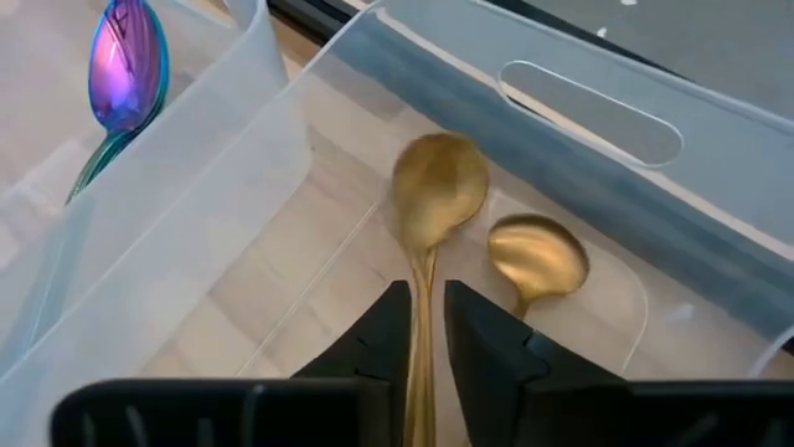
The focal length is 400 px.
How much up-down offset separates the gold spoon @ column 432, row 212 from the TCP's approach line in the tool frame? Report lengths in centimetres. 0.5 cm up
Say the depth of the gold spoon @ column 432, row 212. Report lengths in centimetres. ~16.0 cm
